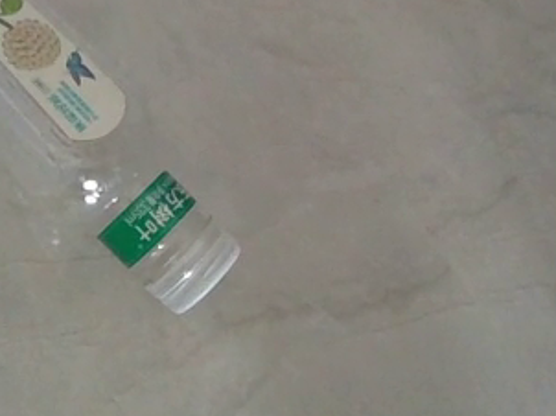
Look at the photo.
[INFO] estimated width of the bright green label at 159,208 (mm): 18
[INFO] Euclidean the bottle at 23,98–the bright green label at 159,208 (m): 0.068
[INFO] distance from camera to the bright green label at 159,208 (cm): 28.7
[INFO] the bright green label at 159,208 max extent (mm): 38
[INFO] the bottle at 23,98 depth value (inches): 10.7
